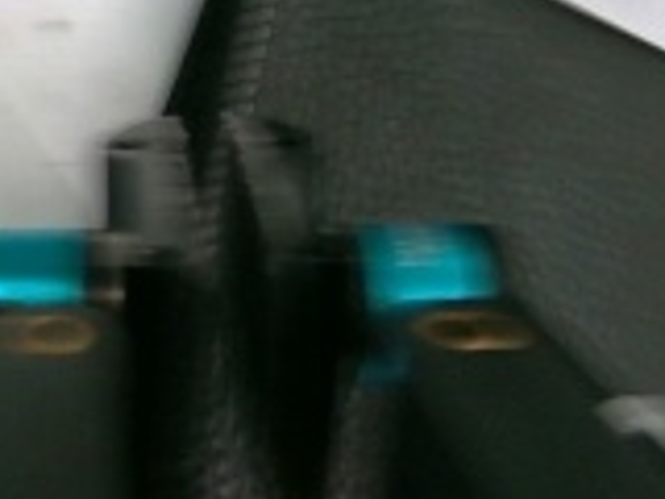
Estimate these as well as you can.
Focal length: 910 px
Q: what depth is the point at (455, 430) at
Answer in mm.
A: Approximately 70 millimeters.
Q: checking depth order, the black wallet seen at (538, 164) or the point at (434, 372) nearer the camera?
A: The point at (434, 372).
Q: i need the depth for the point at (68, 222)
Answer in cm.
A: Approximately 12.2 centimeters.
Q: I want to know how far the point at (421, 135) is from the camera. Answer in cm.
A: Approximately 13.6 centimeters.
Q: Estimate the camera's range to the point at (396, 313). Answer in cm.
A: Approximately 8.3 centimeters.
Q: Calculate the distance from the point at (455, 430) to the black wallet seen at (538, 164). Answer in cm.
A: Approximately 8.4 centimeters.
